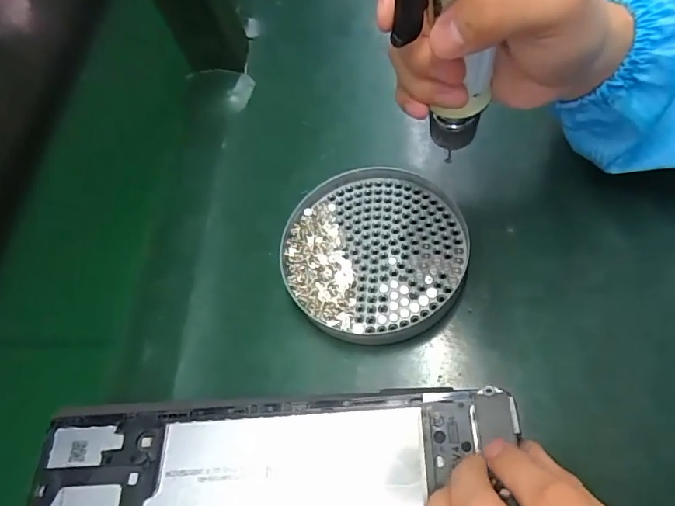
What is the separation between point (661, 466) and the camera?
23.0 centimetres

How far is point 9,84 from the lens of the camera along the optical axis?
1.112 meters

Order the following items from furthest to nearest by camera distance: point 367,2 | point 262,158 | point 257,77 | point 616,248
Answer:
point 367,2 > point 257,77 > point 262,158 > point 616,248

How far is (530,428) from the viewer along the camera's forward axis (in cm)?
24.6

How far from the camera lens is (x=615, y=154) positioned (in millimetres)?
268

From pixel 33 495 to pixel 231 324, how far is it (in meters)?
0.126

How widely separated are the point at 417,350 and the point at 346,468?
79 mm

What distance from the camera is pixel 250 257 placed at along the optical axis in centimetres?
32.7

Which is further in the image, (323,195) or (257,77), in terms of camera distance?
(257,77)

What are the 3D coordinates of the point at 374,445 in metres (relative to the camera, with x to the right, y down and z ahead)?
(0.018, 0.093, 0.231)

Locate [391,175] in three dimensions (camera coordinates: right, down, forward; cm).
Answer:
(3.7, -5.2, 31.9)

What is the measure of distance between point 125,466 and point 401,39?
0.782ft

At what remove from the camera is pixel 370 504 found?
21.6 cm

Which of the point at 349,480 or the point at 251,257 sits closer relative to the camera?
the point at 349,480

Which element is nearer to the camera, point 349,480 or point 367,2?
point 349,480

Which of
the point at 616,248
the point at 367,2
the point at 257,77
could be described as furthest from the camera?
the point at 367,2

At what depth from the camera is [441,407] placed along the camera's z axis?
23.3 centimetres

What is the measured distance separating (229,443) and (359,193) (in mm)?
170

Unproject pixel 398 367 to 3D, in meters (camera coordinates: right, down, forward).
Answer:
(0.035, 0.066, 0.273)

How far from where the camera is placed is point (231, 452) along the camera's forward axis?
24.3 cm

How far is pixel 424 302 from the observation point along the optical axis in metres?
0.277

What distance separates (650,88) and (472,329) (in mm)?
155
